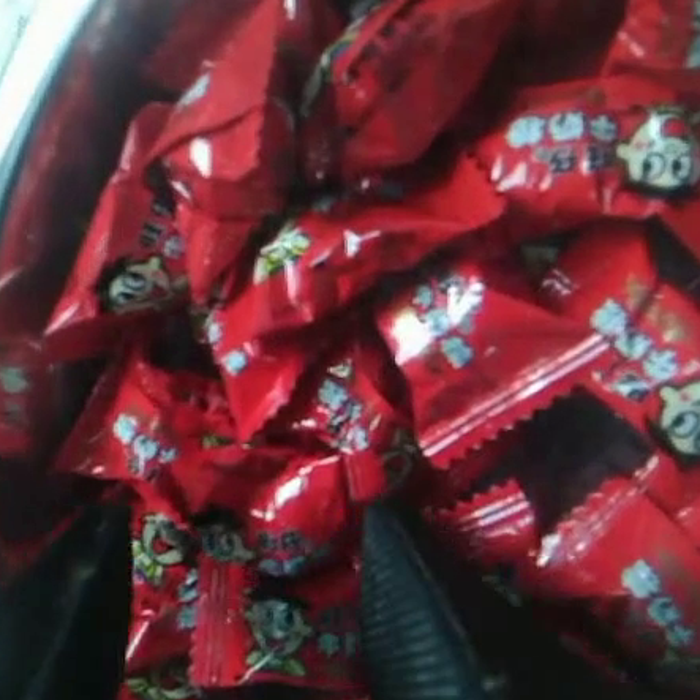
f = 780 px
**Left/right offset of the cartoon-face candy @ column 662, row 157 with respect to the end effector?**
5.4 cm right, more or less.

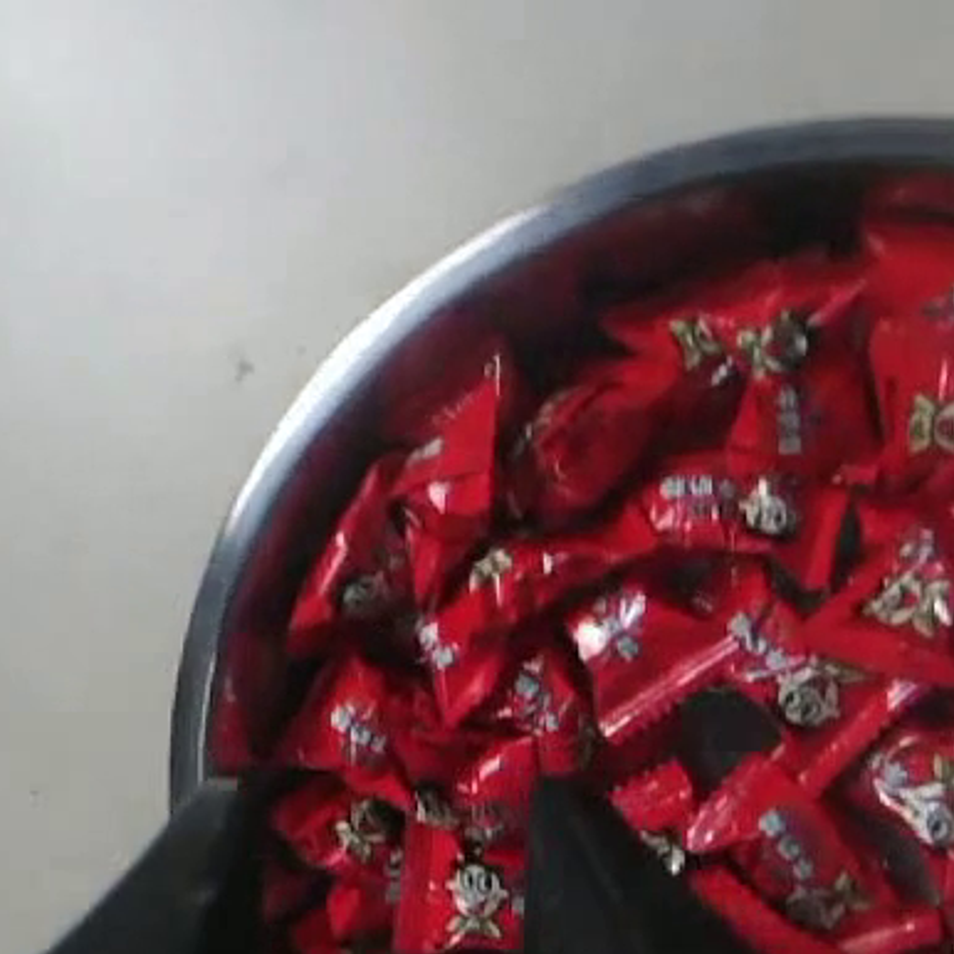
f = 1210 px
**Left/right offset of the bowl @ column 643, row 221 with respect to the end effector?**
4.4 cm right, more or less.

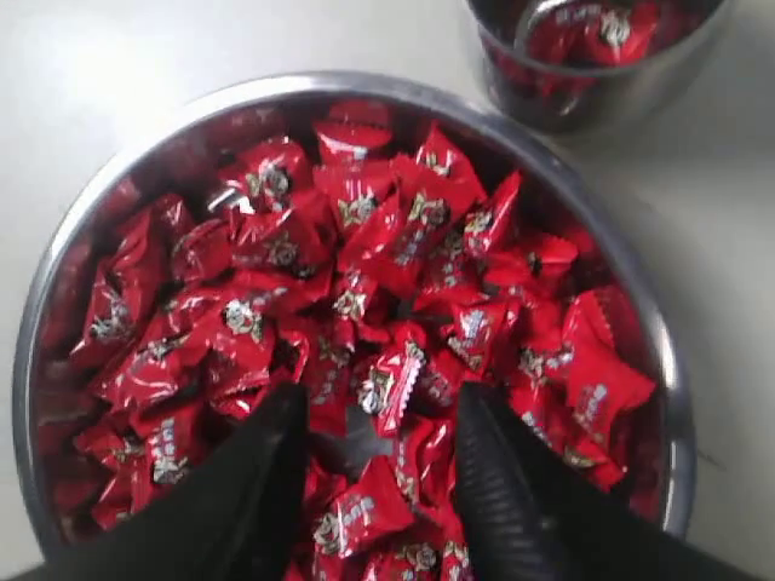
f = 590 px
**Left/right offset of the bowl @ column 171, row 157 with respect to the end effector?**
7.8 cm left, more or less.

